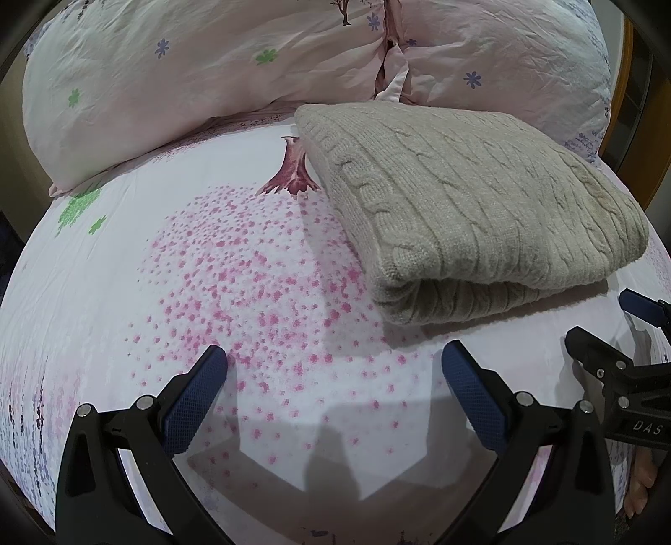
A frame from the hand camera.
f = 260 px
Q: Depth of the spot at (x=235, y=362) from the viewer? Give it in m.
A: 0.111
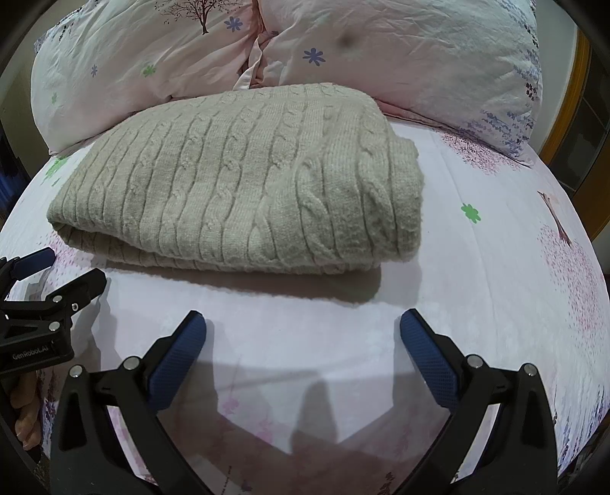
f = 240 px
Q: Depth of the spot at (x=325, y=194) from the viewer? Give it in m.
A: 0.087
